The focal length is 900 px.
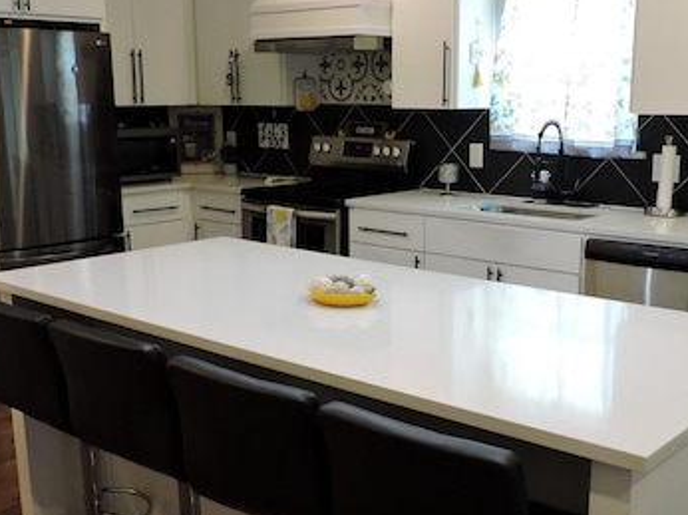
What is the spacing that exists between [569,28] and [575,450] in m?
3.30

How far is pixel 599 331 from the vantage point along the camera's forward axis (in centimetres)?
214

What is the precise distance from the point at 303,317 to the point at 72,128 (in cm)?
275

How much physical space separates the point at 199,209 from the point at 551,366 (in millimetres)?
3995

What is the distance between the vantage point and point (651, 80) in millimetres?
3749

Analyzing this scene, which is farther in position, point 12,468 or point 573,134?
point 573,134

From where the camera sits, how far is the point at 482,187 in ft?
15.8

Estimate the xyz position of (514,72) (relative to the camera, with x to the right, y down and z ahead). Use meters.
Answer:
(0.86, -0.93, 4.60)

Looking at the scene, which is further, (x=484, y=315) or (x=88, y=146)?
(x=88, y=146)

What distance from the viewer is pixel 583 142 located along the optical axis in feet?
14.4

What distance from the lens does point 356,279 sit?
2498 mm

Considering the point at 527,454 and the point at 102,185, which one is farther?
the point at 102,185

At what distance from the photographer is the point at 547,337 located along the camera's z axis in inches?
82.1

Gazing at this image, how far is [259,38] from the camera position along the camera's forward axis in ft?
16.6

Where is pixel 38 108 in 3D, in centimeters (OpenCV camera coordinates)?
(-146, -71, 447)

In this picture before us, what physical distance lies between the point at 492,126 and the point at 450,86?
0.40 m

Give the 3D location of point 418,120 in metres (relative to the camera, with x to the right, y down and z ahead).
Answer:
(0.42, -0.76, 5.05)

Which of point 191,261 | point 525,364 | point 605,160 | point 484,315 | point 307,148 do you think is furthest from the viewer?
point 307,148

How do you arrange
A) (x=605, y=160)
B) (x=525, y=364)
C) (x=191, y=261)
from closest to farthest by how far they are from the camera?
(x=525, y=364), (x=191, y=261), (x=605, y=160)

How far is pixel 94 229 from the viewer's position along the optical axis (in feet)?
15.8

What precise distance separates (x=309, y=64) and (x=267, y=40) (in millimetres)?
512

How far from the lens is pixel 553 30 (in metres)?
4.43

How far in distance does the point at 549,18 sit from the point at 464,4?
0.43 m
